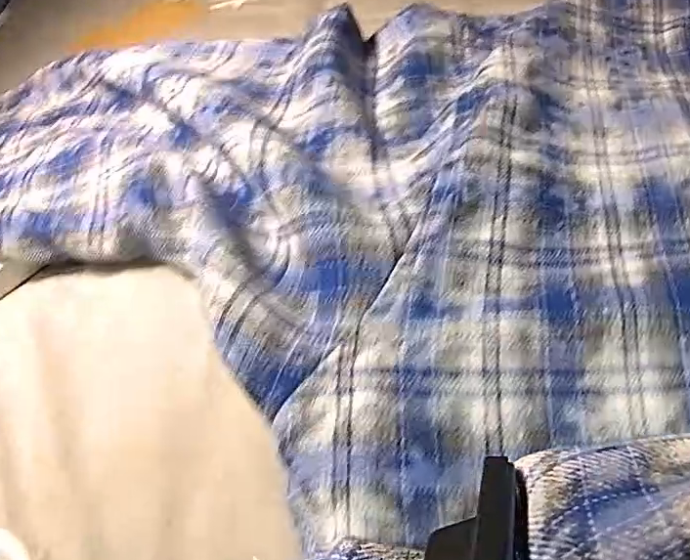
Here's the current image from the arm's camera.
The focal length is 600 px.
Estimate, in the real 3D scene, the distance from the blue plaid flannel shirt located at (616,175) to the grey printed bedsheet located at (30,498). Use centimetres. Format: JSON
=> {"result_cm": 24.5}
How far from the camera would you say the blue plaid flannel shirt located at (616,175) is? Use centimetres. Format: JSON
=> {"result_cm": 20.4}
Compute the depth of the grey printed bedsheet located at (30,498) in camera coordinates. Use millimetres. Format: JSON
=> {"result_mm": 185}
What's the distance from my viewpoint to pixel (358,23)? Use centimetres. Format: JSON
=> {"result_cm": 30.9}
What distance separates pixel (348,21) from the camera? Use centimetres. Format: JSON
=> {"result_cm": 30.2}
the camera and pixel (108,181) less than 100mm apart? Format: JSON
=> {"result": false}
